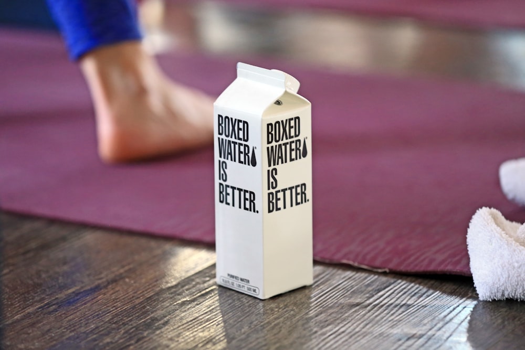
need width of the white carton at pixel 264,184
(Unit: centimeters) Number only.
8.2

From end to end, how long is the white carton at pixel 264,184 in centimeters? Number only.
19.8

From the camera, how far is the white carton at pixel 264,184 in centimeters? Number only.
106.8

